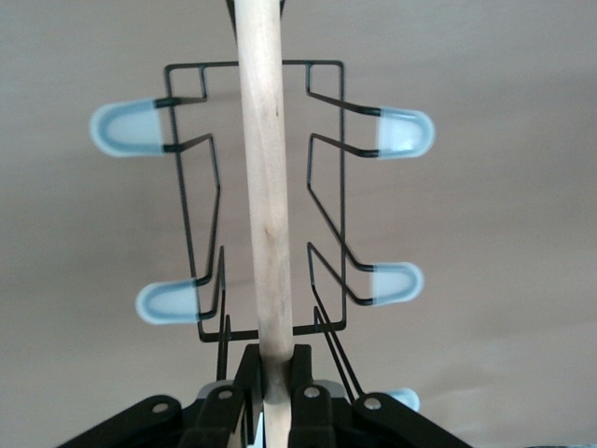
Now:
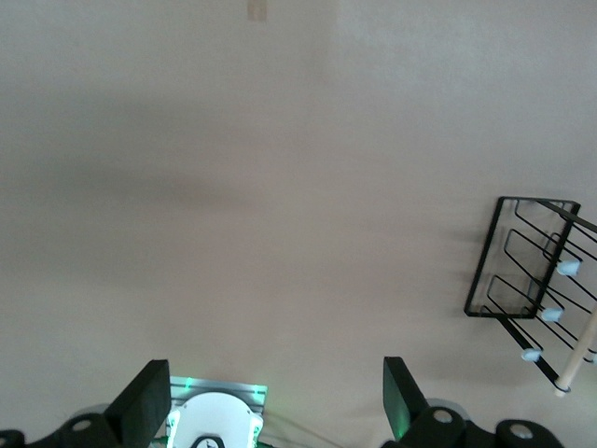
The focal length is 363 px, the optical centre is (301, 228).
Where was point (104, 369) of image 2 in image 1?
hidden
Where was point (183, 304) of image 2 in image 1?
[193, 327]
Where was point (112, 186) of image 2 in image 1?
[67, 217]
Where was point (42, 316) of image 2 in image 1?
[52, 379]
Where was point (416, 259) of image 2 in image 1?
[445, 198]
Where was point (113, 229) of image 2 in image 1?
[87, 265]
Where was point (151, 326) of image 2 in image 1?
[168, 359]
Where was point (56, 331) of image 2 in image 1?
[73, 391]
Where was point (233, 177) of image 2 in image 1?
[196, 166]
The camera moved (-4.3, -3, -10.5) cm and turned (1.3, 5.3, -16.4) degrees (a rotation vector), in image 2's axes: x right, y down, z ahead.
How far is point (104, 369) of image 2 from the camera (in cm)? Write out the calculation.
In image 1: hidden, so can't triangulate
Depth ≈ 67.7 cm
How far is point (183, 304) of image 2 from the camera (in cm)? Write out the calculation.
In image 1: (193, 327)
Lens distortion: small
Without the rotation = (193, 327) rotated by (-1.3, -5.3, 16.4) degrees = (129, 299)
Disparity in x = 129 − 183 = -54 px
Pixels from centre = 129 − 301 = -172 px
Depth = (focal length × move right − pixels from centre × move ahead) / disparity = (363 × (-4.3) − (-172) × (-10.5)) / (-54) = (-1560.9 − 1806) / (-54) = -3366.9 / (-54) = 62.4 cm
